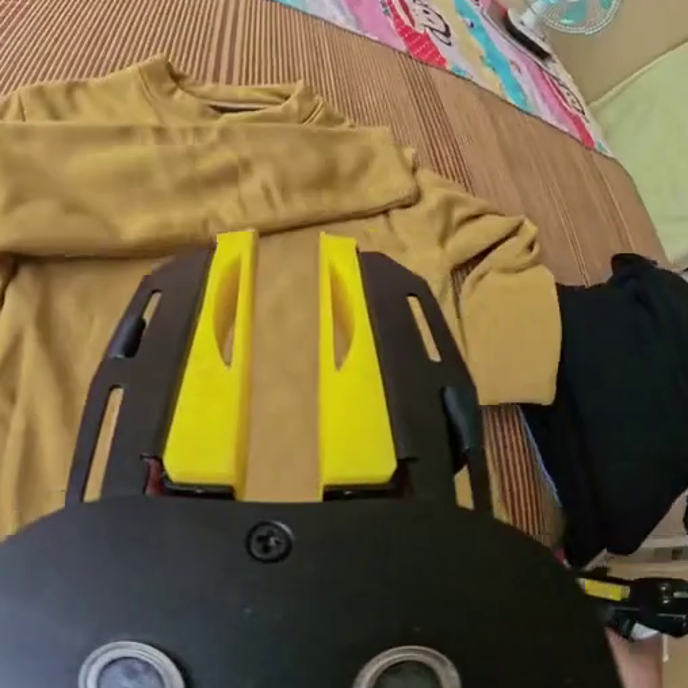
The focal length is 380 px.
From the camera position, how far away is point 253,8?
477 millimetres

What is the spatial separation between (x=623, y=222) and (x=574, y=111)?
1.654 ft

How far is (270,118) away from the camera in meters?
0.43

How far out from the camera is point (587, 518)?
1.658 feet

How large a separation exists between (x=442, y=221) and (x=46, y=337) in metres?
0.51

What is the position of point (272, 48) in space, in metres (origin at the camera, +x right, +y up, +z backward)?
(-0.104, 0.465, -0.476)

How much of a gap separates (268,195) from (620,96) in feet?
8.68

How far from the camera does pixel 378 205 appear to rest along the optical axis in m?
0.48

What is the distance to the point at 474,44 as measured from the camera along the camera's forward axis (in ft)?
2.92

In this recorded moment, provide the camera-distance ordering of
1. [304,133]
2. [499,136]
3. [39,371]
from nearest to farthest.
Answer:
[39,371]
[304,133]
[499,136]

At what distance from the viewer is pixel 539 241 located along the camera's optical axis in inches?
27.06

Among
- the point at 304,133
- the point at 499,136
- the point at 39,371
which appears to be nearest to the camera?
the point at 39,371

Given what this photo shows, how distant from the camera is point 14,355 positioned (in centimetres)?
25.4

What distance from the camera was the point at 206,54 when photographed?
41.0cm

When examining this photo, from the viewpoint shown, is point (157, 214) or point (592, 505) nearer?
point (157, 214)

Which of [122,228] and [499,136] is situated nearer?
[122,228]

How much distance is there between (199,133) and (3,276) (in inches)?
10.58

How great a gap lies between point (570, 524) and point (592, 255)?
0.60m

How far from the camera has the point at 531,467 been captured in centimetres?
54.1

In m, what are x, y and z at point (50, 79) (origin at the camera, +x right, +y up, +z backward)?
(-0.356, 0.303, -0.294)

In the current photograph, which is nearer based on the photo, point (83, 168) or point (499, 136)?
point (83, 168)

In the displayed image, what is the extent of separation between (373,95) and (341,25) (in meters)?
0.22

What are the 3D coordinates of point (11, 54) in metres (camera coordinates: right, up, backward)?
(-0.429, 0.347, -0.267)
